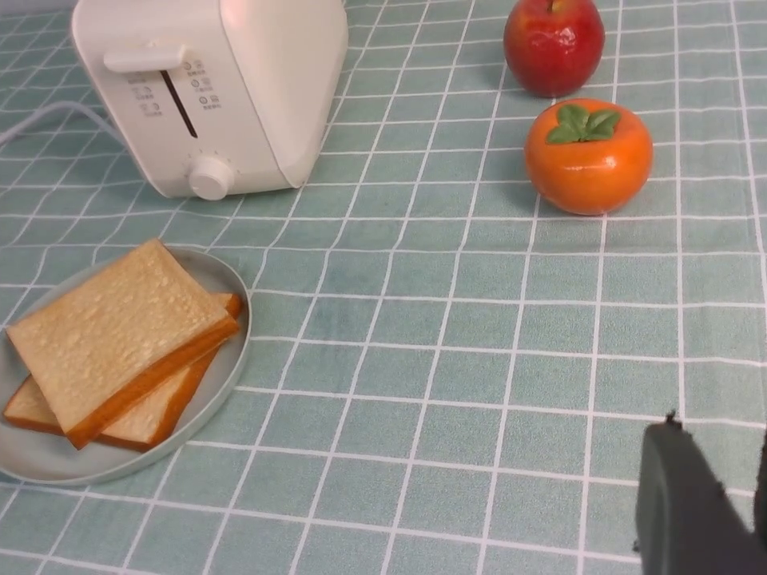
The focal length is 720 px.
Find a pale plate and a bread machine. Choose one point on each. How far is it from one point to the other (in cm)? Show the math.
Pale plate: pixel (34, 456), depth ≈ 44.2 cm
Bread machine: pixel (212, 70), depth ≈ 47.7 cm
Gap across the image ≈ 26.4 cm
Depth gap = 47.7 - 44.2 = 3.5 cm
Distance = √(gap across the image² + depth gap²) = √(26.4² + 3.5²) = 26.6 cm
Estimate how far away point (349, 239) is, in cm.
53.3
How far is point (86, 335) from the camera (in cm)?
45.2
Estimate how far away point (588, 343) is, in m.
0.433
